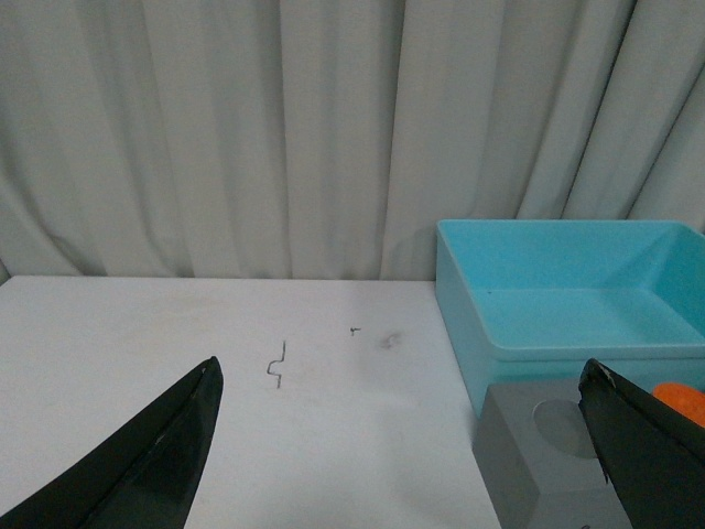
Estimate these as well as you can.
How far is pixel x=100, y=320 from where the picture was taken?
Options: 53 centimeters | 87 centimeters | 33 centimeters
53 centimeters
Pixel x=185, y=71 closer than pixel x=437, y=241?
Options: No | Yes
Yes
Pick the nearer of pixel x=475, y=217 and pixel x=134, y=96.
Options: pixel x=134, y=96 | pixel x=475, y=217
pixel x=134, y=96
